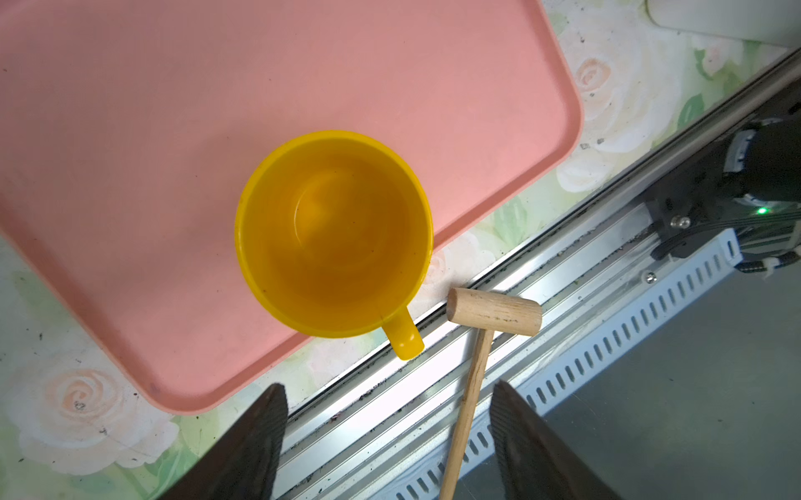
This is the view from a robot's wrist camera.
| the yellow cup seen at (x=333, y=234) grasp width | 8.0 centimeters. |
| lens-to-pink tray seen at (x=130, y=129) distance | 18.8 centimeters. |
